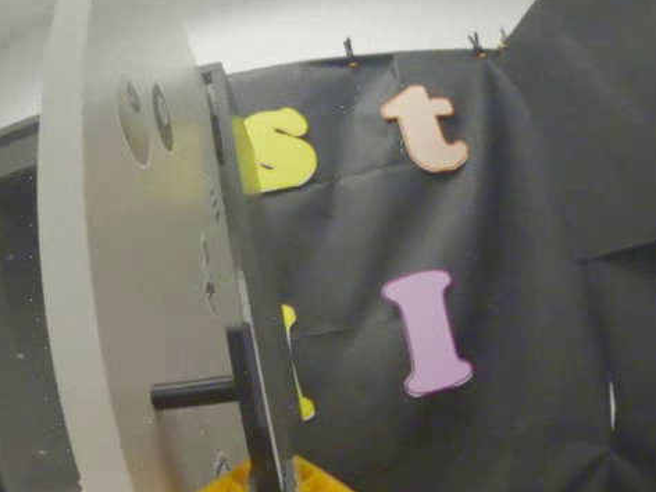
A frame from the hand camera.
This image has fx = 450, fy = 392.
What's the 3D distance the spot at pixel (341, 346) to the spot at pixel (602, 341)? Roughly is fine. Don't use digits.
six hundred eighteen millimetres
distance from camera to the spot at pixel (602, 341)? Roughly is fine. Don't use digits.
eight hundred seventy-one millimetres
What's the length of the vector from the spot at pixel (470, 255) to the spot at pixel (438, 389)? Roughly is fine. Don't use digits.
three hundred forty-four millimetres
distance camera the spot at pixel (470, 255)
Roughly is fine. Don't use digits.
nine hundred sixty-two millimetres
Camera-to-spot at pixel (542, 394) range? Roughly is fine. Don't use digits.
nine hundred two millimetres
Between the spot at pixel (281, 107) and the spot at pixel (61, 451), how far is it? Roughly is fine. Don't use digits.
nine hundred forty-eight millimetres
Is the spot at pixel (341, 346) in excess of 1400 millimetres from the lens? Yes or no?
no
